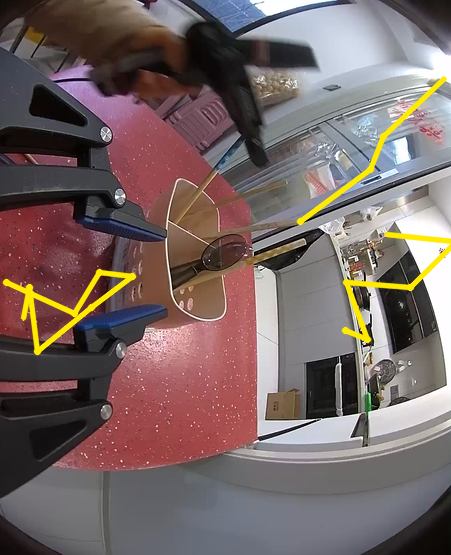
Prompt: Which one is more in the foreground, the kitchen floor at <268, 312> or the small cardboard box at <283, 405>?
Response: The small cardboard box.

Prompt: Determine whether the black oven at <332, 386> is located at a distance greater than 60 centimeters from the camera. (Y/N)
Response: Y.

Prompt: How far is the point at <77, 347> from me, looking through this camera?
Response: 7 centimeters.

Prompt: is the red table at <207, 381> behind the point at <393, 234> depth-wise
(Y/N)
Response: N.

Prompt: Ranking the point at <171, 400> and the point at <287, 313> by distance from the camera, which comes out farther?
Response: The point at <287, 313>.

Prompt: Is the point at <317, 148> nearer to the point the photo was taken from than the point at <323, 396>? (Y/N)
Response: Y.

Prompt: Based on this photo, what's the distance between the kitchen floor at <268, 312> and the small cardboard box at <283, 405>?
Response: 90 centimeters.

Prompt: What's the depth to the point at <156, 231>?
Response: 11 centimeters.

